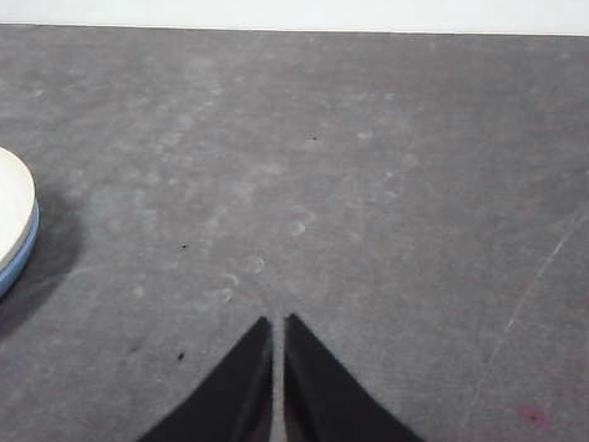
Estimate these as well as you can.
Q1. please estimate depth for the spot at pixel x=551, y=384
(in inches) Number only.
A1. 10.2

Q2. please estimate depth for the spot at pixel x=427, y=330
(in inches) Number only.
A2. 11.3

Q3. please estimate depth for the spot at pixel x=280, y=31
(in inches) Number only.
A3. 27.5

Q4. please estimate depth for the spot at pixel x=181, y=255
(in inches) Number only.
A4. 13.2

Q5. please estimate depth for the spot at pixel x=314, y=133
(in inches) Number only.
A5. 18.5

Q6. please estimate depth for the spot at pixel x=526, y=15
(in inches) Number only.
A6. 25.7

